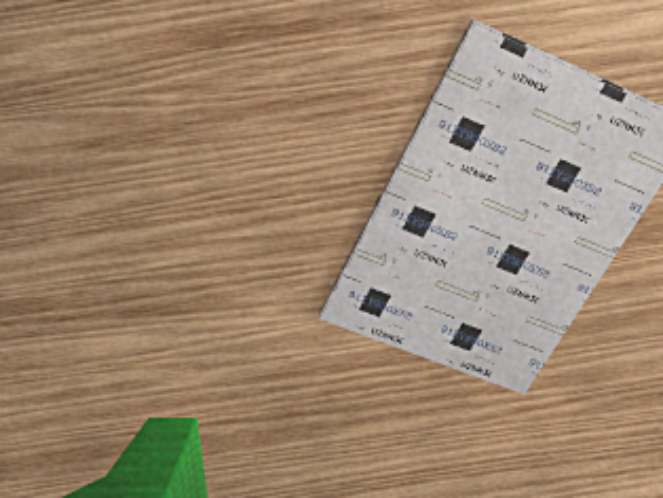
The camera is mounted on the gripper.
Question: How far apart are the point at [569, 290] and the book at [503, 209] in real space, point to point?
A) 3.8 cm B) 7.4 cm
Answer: B)

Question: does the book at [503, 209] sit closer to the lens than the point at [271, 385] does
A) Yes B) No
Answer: A)

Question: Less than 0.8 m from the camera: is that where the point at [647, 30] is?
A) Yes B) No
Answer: A)

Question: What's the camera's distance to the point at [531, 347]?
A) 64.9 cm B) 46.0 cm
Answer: A)

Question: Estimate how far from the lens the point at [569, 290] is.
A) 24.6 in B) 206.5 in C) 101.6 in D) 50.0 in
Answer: A)

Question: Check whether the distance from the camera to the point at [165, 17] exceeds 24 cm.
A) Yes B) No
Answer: A)

